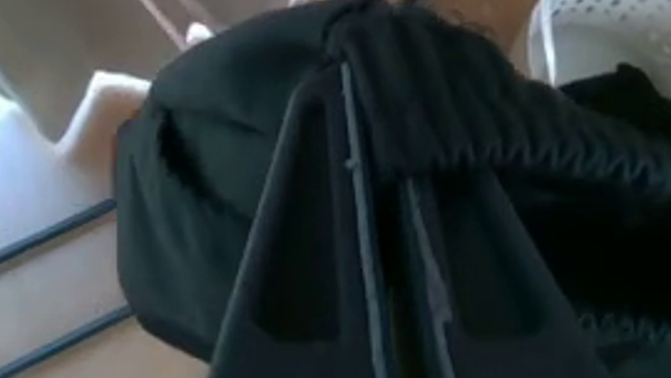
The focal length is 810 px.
> Point <6, 336> is how far from the camera, in m? Number only.
1.25
> What is the Euclidean distance between point <90, 6> and point <70, 232>, in m? Number only.
0.39
> What's the difference between how far point <70, 232> is and how far point <90, 6> is from the camera, in m? Number only.
0.22
> Checking: how far is point <18, 125> from my camera right now, in m? Number only.
1.32
> please estimate depth for point <602, 18>
Use m. Number only.
1.43
